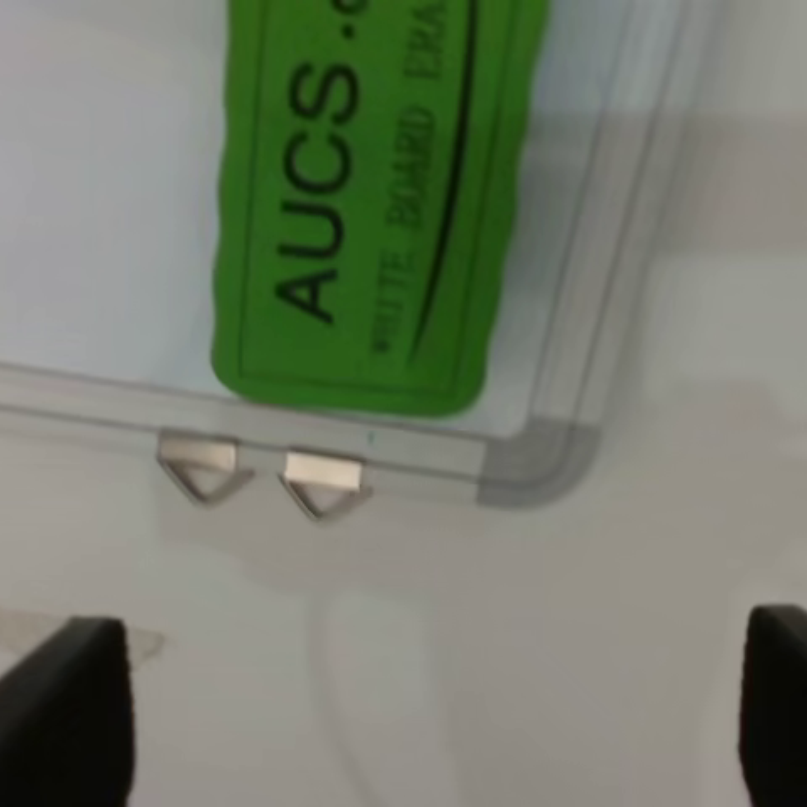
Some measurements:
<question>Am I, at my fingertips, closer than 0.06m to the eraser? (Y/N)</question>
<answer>N</answer>
